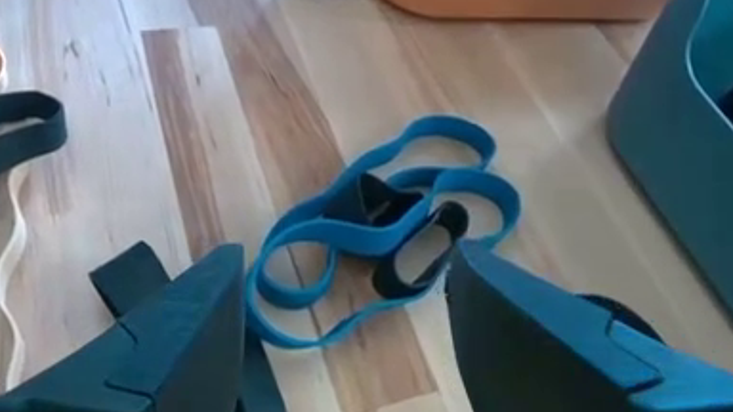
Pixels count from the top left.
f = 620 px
Q: Can you tell how far the surface at <157, 16> is from the camera? [metres]
A: 0.343 m
Q: how far between the surface at <646, 33> and the surface at <293, 14>
[metres]
A: 0.257 m
Q: I'd like the distance from the camera to the surface at <2, 195>. [metres]
A: 0.259 m
Q: If you measured straight from the surface at <695, 178> to the surface at <157, 16> with a ruler, what would you get? [metres]
A: 0.298 m
Q: How far from the camera would you say the surface at <266, 187> is? [metres]
A: 0.299 m
Q: The surface at <646, 33> is how far from the camera? [metres]
A: 0.456 m
